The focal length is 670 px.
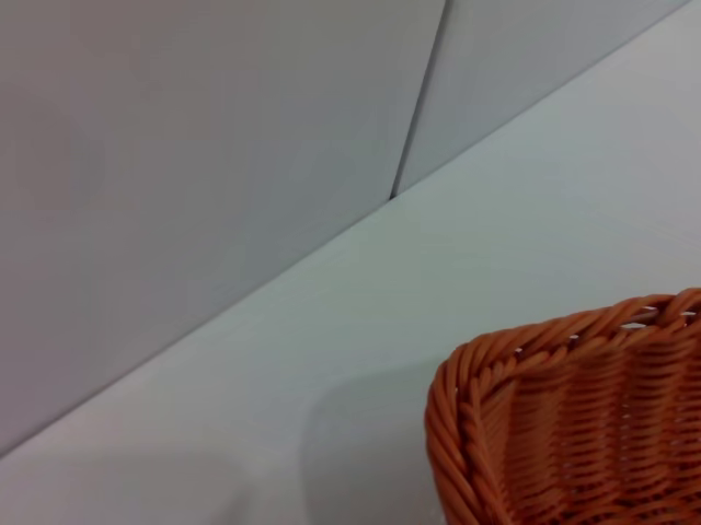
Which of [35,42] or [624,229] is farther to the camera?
[624,229]

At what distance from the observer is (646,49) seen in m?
0.495

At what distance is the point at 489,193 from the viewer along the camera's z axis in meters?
0.385

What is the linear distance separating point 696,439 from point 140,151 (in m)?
0.246

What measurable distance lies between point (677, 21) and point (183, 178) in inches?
18.11

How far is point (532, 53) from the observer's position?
14.92 inches

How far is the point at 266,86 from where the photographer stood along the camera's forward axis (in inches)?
9.06

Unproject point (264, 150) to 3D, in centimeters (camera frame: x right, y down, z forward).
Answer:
(-3.0, -4.4, 25.3)

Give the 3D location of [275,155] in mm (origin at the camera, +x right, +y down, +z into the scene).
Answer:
(-26, -43, 261)

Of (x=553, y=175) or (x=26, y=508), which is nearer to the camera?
(x=26, y=508)

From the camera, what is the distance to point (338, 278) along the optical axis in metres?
0.335

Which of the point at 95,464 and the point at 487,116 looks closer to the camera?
the point at 95,464

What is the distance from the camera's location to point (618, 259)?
0.365m

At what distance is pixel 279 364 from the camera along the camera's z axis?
30.3 centimetres

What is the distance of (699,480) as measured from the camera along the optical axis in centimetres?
28.2
